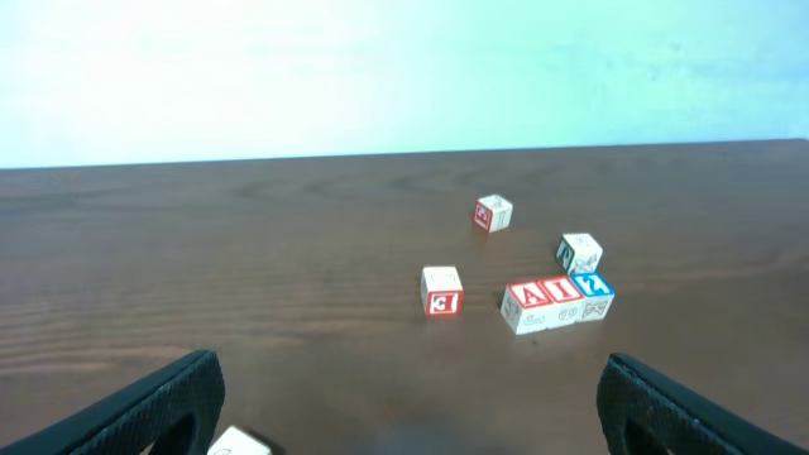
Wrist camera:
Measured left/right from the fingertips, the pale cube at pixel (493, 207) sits 9 cm right.
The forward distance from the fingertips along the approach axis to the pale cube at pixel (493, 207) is 35 cm.
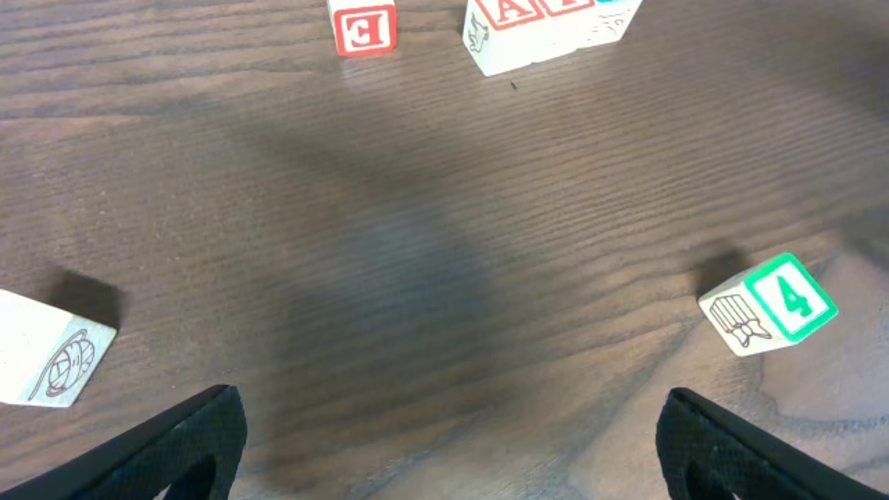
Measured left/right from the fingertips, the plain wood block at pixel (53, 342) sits 13 cm left.
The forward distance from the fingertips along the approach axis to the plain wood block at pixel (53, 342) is 5 cm.
